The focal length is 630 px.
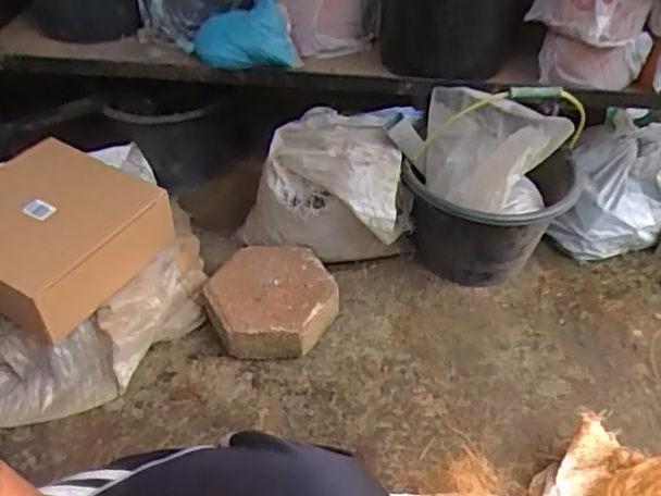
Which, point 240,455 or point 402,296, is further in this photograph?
point 402,296

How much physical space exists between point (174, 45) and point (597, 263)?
33.25 inches

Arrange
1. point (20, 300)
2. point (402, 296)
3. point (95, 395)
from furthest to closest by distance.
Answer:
1. point (402, 296)
2. point (95, 395)
3. point (20, 300)

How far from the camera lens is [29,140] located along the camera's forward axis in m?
1.06

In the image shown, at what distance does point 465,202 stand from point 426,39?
0.30m

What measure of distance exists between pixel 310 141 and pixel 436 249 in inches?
11.19

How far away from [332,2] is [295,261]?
0.41 meters

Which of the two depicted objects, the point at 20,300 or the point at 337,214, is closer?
the point at 20,300

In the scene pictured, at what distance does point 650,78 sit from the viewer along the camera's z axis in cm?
100.2

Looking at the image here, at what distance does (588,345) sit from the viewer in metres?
1.04

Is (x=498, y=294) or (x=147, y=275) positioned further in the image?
(x=498, y=294)

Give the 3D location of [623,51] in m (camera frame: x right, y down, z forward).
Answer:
(0.444, -0.297, 0.955)

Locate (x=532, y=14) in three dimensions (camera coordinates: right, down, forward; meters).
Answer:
(0.316, -0.366, 0.989)

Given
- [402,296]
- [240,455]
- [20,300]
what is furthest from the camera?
[402,296]

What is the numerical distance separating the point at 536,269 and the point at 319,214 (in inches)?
16.85

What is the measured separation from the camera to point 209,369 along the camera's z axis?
97.5 centimetres

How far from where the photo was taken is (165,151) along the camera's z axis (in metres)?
1.13

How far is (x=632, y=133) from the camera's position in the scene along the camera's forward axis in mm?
1215

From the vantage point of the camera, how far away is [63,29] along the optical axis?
3.316ft

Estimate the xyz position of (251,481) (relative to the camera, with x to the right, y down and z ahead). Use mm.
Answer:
(-52, 155, 418)

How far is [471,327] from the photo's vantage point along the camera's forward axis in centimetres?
105.3

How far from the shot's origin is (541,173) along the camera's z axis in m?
1.11

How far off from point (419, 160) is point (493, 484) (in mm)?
500
